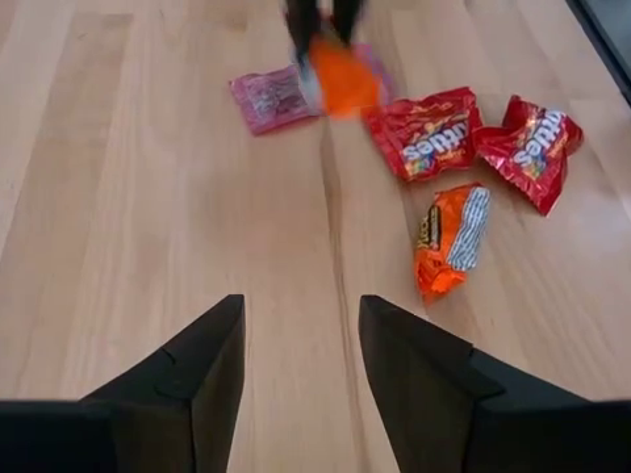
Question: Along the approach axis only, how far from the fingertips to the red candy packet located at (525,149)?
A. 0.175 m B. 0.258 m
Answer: A

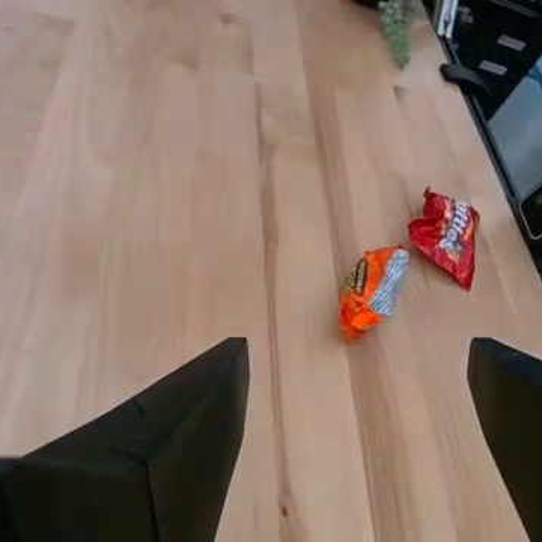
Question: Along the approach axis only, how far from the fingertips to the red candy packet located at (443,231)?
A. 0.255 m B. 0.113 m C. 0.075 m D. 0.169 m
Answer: A

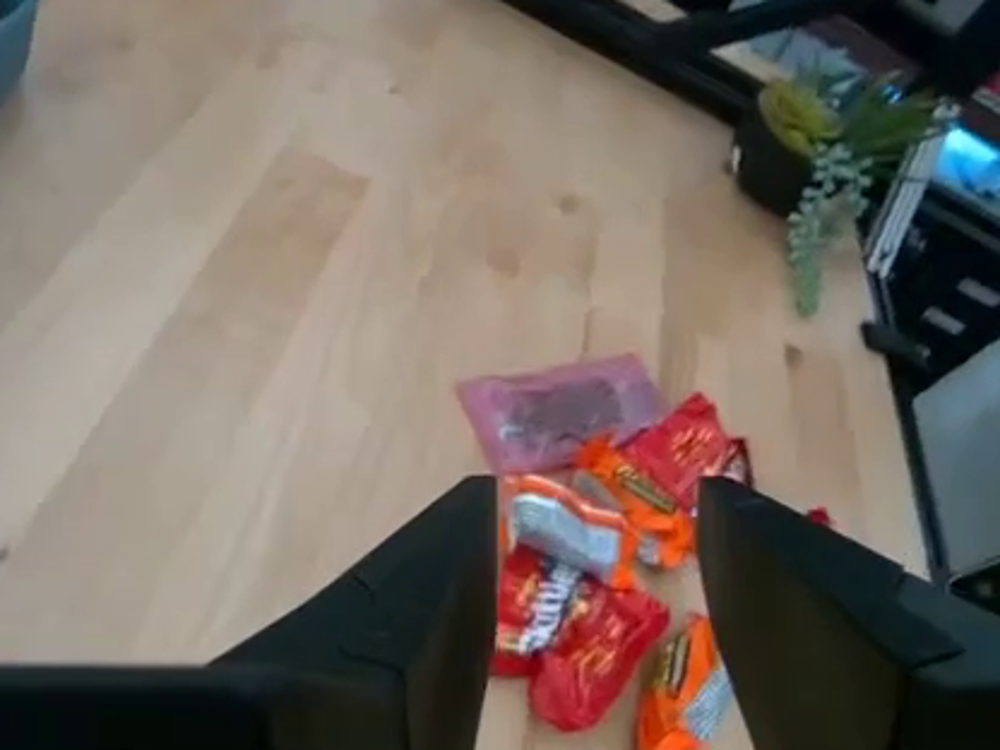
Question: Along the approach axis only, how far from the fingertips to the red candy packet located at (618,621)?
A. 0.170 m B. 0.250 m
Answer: A

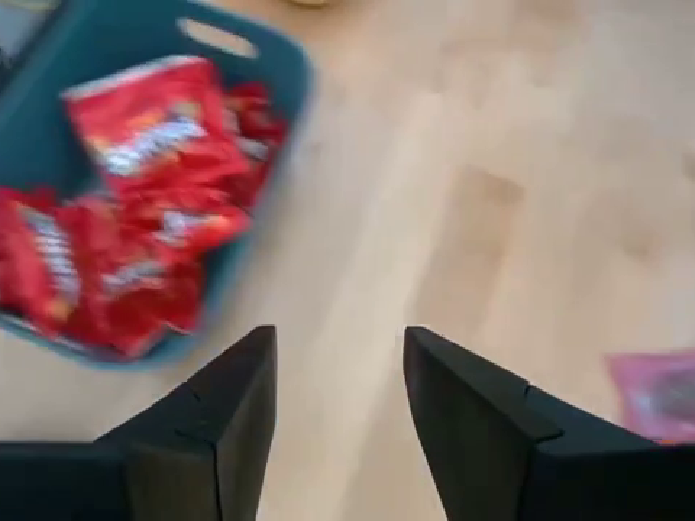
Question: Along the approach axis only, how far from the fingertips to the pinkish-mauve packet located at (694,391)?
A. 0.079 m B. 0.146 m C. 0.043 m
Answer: B

